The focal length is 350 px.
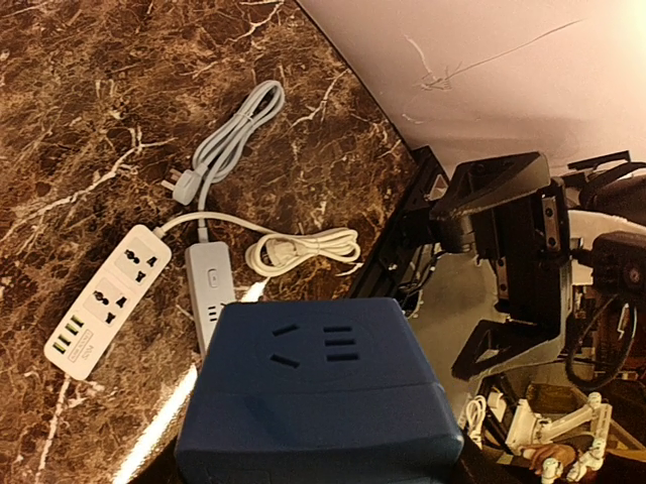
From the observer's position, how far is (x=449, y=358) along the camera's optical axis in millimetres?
656

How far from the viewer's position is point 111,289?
28.0 centimetres

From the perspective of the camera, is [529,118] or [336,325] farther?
[529,118]

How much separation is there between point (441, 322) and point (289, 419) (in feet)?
2.127

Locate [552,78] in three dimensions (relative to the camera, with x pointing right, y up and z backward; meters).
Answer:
(0.406, 0.282, -0.447)

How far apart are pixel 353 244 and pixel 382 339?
403 millimetres

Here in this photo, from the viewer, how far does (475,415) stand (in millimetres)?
679

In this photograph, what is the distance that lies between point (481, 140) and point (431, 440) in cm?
69.1

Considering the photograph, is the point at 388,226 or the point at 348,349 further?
the point at 388,226

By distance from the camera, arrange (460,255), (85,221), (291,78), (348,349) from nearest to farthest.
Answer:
(348,349), (85,221), (291,78), (460,255)

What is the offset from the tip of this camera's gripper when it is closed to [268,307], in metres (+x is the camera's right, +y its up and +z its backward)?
(-0.016, 0.034, -0.013)

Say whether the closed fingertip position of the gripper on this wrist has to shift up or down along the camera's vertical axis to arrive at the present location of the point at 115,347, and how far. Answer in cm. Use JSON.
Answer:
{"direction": "down", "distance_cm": 5.1}

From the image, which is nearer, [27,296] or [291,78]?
[27,296]

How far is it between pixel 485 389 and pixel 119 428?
2.649 ft

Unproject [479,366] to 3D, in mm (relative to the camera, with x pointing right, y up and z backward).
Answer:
(99, -74, -183)

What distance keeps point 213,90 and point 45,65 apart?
0.707ft

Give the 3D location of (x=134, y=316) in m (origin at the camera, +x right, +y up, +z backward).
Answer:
(-0.184, -0.074, -0.317)

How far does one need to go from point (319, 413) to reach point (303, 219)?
40.8cm

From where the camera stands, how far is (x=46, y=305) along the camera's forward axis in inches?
10.25

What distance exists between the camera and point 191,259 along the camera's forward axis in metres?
0.338

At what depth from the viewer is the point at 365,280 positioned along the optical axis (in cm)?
52.8

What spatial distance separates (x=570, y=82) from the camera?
0.432 metres

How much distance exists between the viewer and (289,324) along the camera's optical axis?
96 mm

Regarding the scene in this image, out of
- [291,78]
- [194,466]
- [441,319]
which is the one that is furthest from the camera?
[441,319]

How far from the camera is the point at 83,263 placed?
0.950 ft

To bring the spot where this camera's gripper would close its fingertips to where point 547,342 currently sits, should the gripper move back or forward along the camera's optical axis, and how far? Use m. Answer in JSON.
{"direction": "forward", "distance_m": 0.091}

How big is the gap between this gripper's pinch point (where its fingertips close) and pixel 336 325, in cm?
3.1
